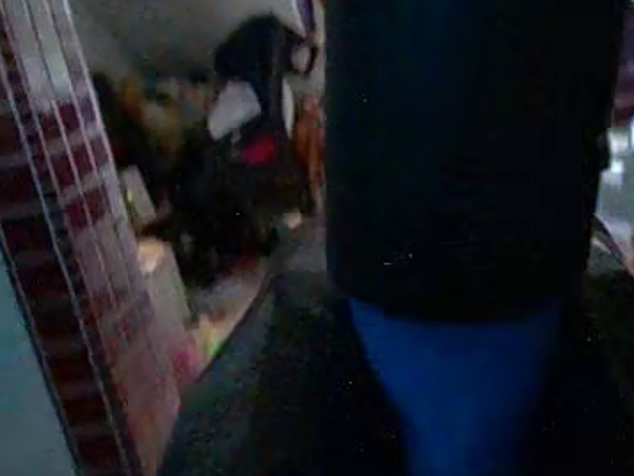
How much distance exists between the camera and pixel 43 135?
2.181 ft

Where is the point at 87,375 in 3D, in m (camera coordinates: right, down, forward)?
(-0.220, 0.133, 0.730)

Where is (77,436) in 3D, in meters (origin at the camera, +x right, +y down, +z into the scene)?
(-0.238, 0.198, 0.757)

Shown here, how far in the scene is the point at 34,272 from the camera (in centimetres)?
69.9

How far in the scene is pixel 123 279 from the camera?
2.518ft

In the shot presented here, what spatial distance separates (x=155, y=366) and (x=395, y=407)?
76.9 cm

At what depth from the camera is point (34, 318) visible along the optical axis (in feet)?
2.353

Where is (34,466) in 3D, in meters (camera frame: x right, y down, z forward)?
(-0.288, 0.234, 0.784)

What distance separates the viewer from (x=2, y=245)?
0.694 metres

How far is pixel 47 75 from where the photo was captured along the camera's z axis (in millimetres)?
689

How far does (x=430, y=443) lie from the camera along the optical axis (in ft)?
0.222

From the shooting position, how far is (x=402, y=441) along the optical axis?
0.068m

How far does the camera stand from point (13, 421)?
2.516 feet
